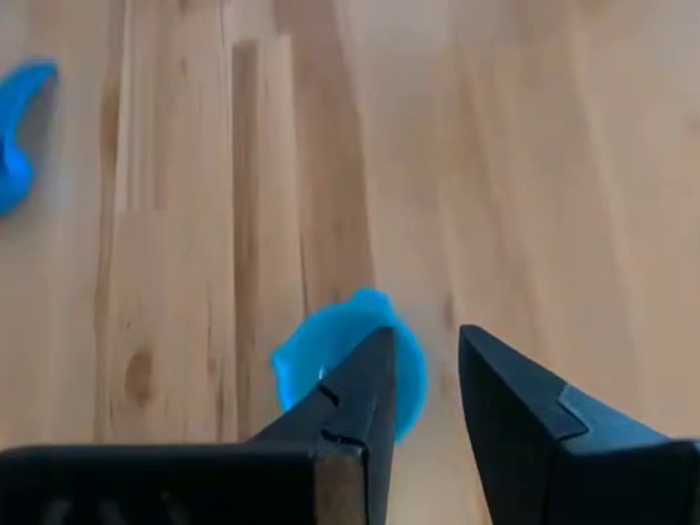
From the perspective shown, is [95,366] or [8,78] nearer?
[95,366]

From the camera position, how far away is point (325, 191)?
29.8 cm

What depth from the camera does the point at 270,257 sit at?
0.298m

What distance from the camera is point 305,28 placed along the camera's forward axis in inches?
13.07

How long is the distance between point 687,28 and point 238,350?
329 mm

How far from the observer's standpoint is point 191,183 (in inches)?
12.83

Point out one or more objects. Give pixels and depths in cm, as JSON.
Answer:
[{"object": "teal cup", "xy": [327, 337], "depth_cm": 24.5}]

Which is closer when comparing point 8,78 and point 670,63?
point 670,63

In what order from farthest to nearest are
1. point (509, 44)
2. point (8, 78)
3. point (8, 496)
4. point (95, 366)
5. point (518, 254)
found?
point (8, 78) → point (95, 366) → point (509, 44) → point (518, 254) → point (8, 496)

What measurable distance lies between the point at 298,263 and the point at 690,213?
0.730 ft

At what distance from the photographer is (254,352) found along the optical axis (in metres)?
0.286

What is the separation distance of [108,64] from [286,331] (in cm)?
25.6

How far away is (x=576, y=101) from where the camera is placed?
27.0 cm

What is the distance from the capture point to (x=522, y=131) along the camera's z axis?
0.899ft

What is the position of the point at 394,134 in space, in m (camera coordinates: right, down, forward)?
(0.028, -0.080, 0.295)

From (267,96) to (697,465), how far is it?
0.330m

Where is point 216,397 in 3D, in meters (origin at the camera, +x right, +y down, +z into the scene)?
(-0.079, 0.080, 0.286)

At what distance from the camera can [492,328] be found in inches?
9.96
